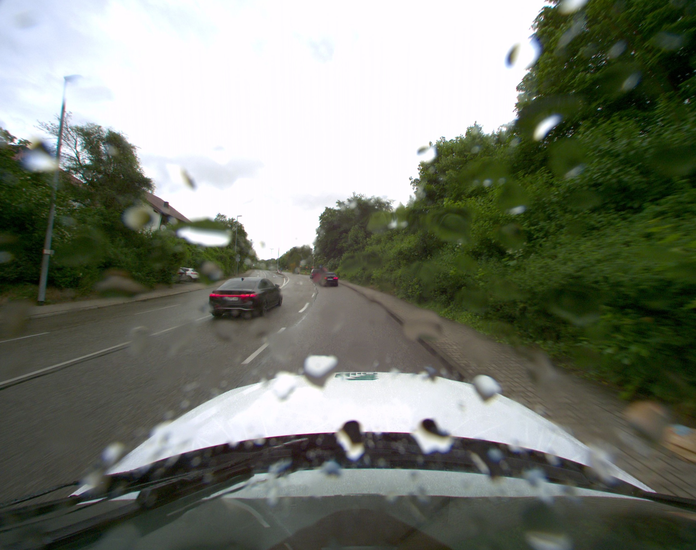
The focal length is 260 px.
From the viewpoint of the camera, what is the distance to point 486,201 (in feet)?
26.9

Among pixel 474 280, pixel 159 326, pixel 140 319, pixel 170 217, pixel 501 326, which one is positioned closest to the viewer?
pixel 501 326

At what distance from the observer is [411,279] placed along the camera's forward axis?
512 inches

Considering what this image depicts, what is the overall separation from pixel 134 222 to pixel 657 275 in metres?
24.1

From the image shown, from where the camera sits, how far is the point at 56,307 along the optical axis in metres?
11.1

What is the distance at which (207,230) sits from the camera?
4613 cm

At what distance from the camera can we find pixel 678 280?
8.49 ft

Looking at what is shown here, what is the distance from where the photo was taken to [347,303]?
1315 cm

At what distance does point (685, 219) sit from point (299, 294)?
17087 mm

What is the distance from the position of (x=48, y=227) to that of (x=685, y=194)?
20232 millimetres

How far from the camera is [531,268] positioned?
500 centimetres

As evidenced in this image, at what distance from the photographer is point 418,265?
13.1 metres

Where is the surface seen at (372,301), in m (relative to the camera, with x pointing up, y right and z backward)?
(-1.47, 1.02, -13.69)

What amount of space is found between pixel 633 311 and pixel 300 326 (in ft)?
22.3

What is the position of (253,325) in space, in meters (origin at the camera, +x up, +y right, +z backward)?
(-1.56, -3.02, -7.94)

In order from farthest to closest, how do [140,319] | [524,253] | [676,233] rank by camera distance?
[140,319] > [524,253] > [676,233]

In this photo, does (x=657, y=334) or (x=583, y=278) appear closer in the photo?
(x=657, y=334)

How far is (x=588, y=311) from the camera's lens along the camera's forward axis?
352 cm

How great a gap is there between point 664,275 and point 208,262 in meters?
34.2

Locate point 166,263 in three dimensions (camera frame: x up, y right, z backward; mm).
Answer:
(754, -14409, -20179)

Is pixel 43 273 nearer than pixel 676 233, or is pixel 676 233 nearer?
pixel 676 233

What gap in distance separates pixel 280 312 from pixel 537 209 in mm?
8972

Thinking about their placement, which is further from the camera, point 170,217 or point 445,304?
point 170,217
